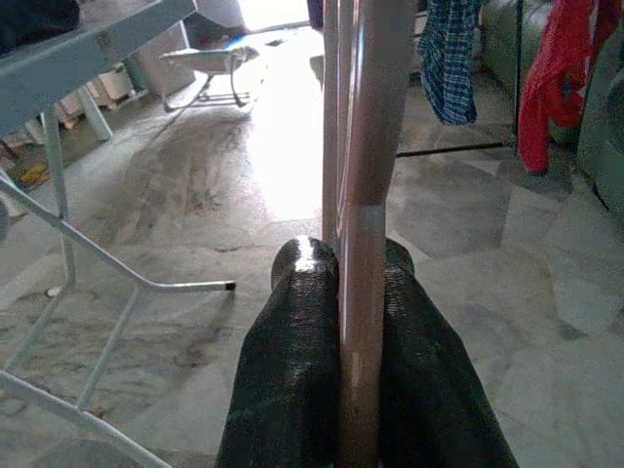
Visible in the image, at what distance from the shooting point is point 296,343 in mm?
59

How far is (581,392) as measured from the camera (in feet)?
2.591

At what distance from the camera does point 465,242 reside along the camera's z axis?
3.726 ft

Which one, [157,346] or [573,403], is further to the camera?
[157,346]

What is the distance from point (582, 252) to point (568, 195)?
26.5 centimetres

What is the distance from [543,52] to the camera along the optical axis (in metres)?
0.866

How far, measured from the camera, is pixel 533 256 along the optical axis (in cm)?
105.9

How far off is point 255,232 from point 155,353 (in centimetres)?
48.3

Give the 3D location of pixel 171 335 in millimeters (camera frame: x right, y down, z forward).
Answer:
(-376, 264, 1021)

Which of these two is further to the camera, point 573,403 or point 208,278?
point 208,278

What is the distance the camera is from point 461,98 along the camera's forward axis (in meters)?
0.890

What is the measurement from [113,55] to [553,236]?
3.729ft

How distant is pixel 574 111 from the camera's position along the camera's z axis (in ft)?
3.021

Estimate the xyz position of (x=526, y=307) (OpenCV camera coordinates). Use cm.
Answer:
(50.6, 17.6, 94.3)

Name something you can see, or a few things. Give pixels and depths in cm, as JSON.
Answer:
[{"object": "beige bar", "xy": [375, 117], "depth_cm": 5.6}]

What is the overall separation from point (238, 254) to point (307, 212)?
0.282 meters

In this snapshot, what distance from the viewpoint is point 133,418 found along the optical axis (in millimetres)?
866

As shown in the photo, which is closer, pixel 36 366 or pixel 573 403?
pixel 573 403
